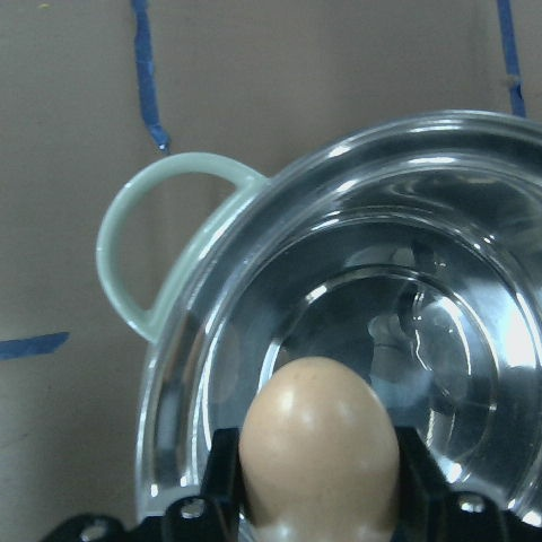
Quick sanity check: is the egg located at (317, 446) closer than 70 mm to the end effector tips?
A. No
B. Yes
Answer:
B.
